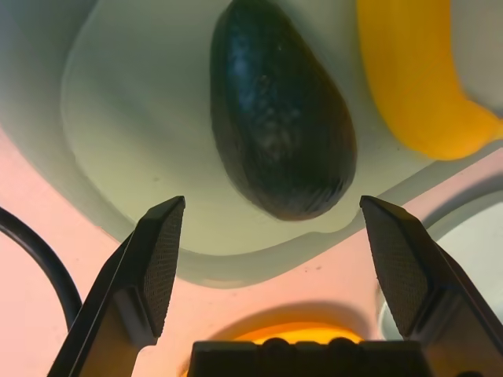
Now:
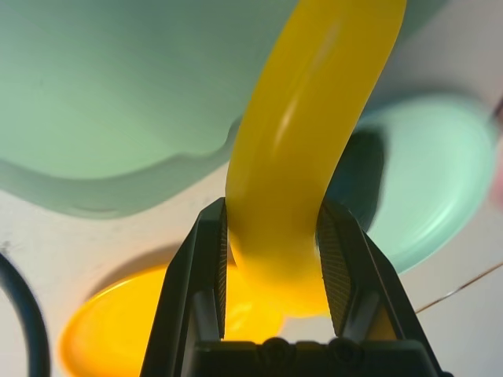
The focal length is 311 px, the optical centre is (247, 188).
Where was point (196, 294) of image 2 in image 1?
on the gripper
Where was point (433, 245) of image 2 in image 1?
out of view
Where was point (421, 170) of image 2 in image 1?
out of view
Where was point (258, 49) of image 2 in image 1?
[392, 140]
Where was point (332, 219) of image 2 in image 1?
on the gripper
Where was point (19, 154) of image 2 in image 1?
hidden
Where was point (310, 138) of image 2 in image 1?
out of view
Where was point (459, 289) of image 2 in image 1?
out of view
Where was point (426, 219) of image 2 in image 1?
out of view
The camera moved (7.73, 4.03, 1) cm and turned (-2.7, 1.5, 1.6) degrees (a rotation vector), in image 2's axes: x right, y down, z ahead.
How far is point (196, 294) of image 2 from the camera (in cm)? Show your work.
Match in image 1: it moves with the camera, so can't triangulate
Depth ~ 7.7 cm
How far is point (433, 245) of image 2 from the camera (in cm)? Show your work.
Match in image 1: out of view, so can't triangulate
Depth ~ 30.9 cm
